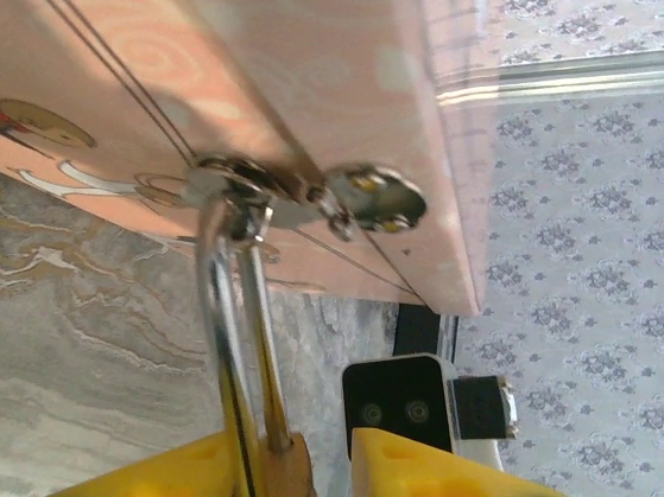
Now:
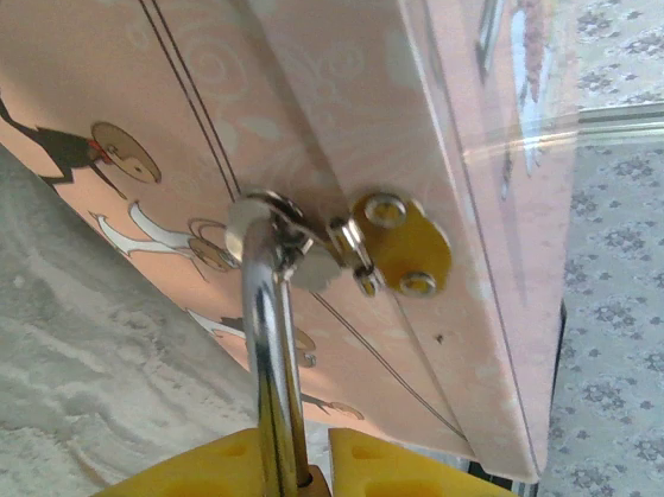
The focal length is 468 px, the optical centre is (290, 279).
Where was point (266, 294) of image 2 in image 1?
moved
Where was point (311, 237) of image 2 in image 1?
moved
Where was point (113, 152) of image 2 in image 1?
moved
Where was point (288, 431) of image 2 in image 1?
moved
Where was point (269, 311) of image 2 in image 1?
moved
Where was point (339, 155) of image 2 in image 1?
moved
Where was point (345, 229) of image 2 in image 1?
moved
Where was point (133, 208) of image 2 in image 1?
moved
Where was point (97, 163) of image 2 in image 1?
moved
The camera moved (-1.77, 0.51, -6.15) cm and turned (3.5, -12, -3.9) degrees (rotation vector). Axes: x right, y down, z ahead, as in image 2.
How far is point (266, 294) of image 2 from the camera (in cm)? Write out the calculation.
Match in image 1: it moved, so can't triangulate
Depth by eye ≈ 6.4 cm
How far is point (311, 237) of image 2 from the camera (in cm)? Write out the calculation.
Match in image 1: it moved, so can't triangulate
Depth by eye ≈ 7.2 cm
